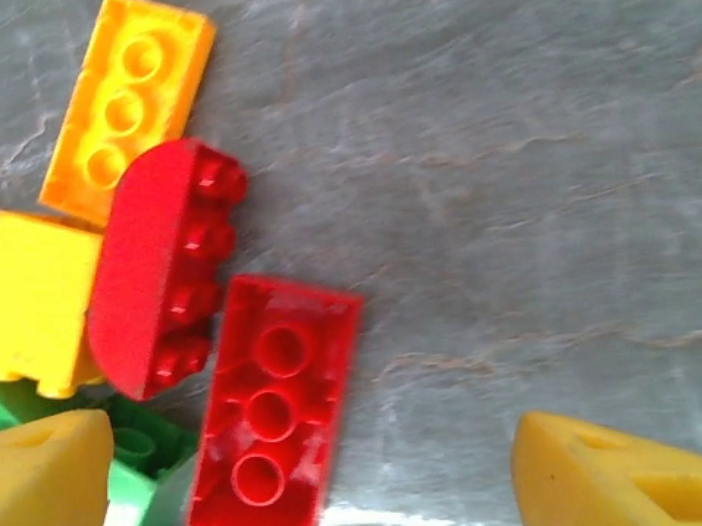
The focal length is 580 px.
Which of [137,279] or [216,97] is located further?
[216,97]

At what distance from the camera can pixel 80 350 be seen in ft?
0.45

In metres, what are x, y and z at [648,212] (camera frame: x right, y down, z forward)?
(0.075, -0.013, 0.150)

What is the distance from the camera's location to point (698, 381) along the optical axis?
0.490 feet

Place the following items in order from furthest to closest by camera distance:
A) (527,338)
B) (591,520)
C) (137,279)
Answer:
(527,338) → (137,279) → (591,520)

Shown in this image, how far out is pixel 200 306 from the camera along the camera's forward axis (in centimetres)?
14.1

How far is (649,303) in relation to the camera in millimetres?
150

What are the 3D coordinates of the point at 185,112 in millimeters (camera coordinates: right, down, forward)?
(-47, -43, 159)

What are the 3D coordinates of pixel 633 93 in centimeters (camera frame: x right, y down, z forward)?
(7.3, -4.4, 14.9)

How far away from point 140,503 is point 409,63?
13.1 centimetres

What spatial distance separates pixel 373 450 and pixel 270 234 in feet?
0.21

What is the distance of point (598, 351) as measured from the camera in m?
0.15

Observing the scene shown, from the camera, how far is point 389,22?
156 millimetres

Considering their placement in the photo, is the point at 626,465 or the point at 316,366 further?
the point at 316,366

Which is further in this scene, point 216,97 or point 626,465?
point 216,97

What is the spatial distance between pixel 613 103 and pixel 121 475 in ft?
0.50

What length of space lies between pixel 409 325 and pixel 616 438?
7.7 centimetres

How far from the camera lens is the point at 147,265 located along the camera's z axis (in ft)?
0.44

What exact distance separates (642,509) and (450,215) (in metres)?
0.10

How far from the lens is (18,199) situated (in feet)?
0.56

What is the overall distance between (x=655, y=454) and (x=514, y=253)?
0.08 meters

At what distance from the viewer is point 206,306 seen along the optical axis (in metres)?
0.14

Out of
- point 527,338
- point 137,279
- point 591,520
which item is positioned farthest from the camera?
point 527,338
